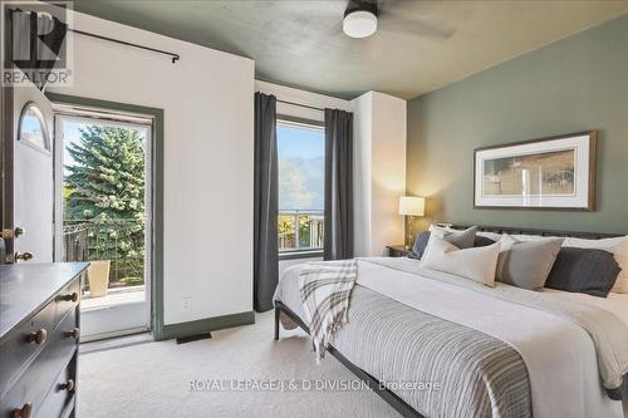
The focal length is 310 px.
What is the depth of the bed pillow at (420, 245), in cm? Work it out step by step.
Edge pixels: (427, 230), (413, 258)
Physical size: about 32.7 cm
Apparent size = sqrt((427 - 413)^2 + (258 - 230)^2) = 31 px
Distance from the camera = focal length * physical size / apparent size = 310 * 32.7 / 31 = 327.0 cm
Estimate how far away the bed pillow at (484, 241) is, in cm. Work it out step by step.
Edge pixels: (474, 239), (495, 242)
Physical size: about 19.6 cm
Apparent size = sqrt((495 - 474)^2 + (242 - 239)^2) = 21 px
Distance from the camera = focal length * physical size / apparent size = 310 * 19.6 / 21 = 289.3 cm
